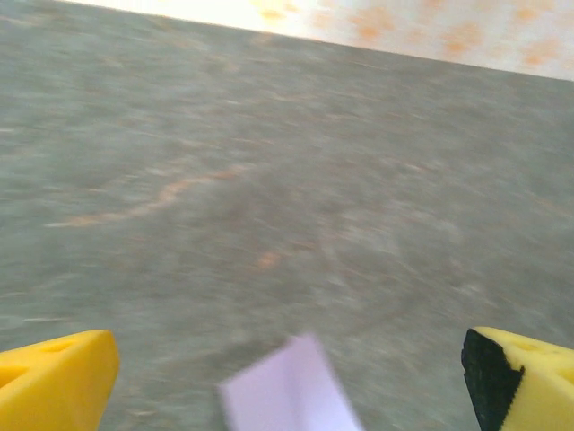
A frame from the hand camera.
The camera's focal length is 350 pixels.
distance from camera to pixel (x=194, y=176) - 35.0 centimetres
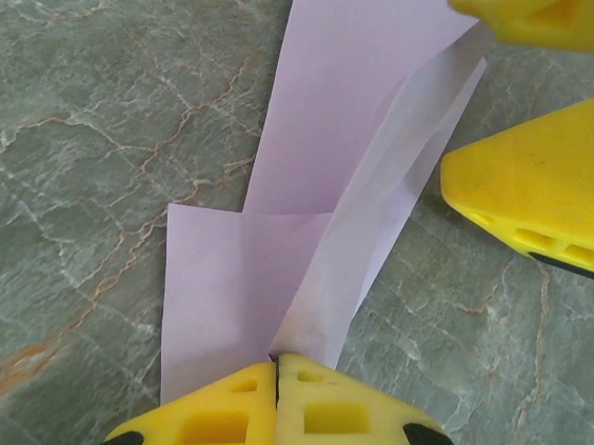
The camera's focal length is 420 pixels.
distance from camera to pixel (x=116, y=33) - 11.2 centimetres
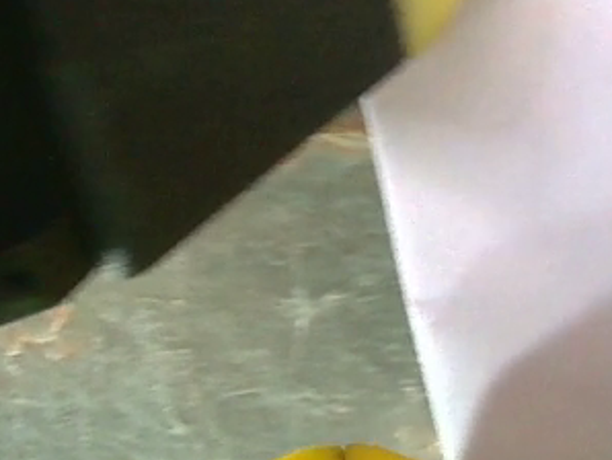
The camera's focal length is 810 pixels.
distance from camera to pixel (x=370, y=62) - 7.6 centimetres
